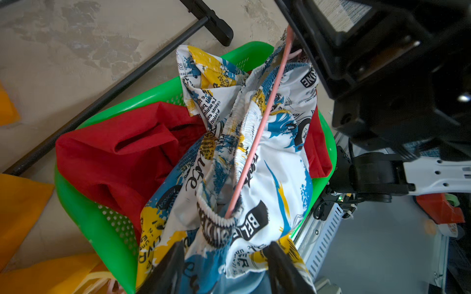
Given the gripper's current pointing direction, how far ahead of the fingertips is the red shorts near [120, 152]? Answer: 0.08 m in the pointing direction.
With 0.037 m more along my pointing direction, would I still be short of the green basket near [102, 211]? Return a boolean. Answer: True
The gripper should point straight at the red shorts near [120, 152]. How far must it move in each in-plane direction? Answer: The offset is 0.11 m left and 0.01 m up.
Is the gripper currently to the right of the green basket near [102, 211], so that it must move left? Return a boolean. Answer: True
